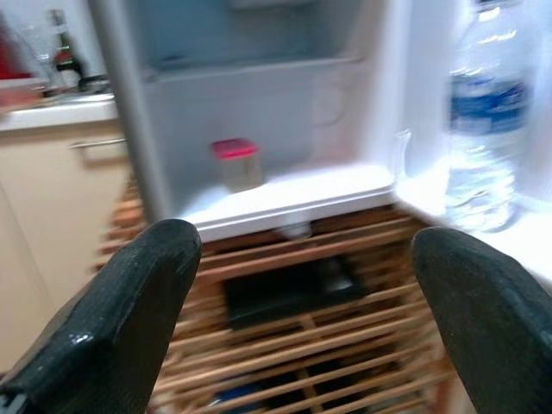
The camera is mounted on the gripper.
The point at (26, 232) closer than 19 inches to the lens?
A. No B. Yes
A. No
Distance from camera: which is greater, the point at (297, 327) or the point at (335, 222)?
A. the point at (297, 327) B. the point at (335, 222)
A. the point at (297, 327)
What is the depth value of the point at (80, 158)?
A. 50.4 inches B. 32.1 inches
B. 32.1 inches
